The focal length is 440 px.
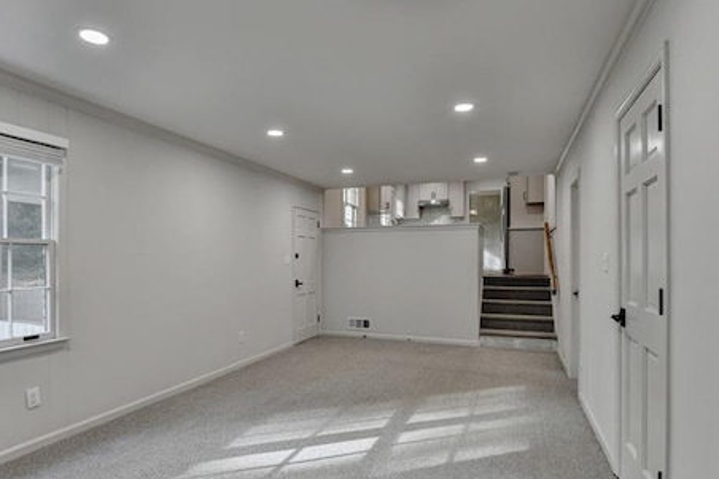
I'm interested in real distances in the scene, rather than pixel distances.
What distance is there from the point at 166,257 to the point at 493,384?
133 inches

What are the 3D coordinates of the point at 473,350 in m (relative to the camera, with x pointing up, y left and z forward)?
(-1.52, -1.53, 5.95)

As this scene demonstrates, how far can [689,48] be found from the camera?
1.61 metres

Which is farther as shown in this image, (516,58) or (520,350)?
(520,350)

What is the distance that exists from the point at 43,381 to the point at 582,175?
4.33 m

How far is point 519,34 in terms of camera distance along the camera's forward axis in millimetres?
2356

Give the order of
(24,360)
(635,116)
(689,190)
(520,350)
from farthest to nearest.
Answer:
1. (520,350)
2. (24,360)
3. (635,116)
4. (689,190)

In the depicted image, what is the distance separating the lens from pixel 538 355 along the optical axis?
557cm

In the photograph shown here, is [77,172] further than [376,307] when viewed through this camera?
No

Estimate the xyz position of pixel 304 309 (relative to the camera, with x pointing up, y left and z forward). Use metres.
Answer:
(-1.07, 0.84, 6.57)

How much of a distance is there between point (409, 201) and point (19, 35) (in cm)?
927

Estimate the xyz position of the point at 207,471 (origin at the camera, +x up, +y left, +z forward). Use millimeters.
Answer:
(-1375, 899, 2484)

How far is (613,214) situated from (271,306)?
4.10 meters

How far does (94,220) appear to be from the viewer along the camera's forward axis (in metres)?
3.24

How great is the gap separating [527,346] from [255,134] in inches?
180

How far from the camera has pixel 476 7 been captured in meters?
2.10

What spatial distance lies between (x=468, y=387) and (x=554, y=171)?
306cm

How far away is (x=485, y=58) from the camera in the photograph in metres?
2.61

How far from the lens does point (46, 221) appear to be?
2935 mm

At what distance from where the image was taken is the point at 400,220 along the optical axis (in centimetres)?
1075

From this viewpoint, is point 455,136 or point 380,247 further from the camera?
point 380,247

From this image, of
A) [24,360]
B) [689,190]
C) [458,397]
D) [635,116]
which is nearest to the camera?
[689,190]

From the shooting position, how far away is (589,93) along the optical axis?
315cm
